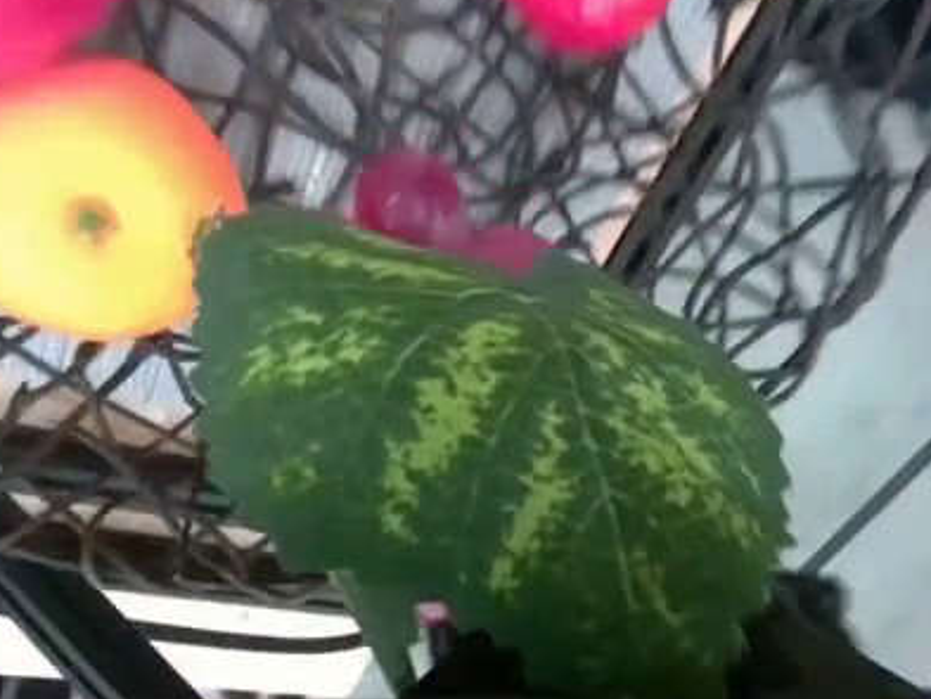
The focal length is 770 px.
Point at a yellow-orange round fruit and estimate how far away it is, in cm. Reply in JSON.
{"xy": [72, 197], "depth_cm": 19.6}
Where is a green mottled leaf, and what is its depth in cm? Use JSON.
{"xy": [498, 444], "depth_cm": 7.4}
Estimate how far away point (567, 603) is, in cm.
7.1
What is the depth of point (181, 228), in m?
0.209
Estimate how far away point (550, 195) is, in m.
0.289
